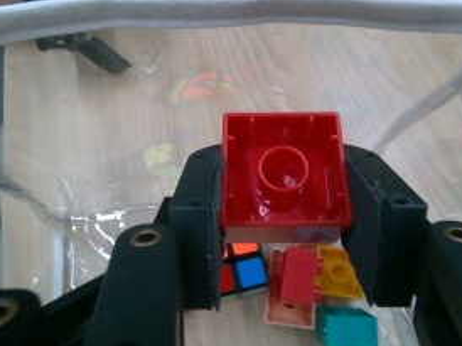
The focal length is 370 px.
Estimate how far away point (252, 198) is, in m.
0.101
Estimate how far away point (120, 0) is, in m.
0.096
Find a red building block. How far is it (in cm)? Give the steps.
Pixel: (272, 135)
Edges: (286, 113), (286, 242)
Apparent size = 242 - 113 = 129 px
Actual size ≈ 3.7 cm
Depth = focal length * actual size / apparent size = 370 * 3.7 / 129 = 10.6 cm
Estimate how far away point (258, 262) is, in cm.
21.2
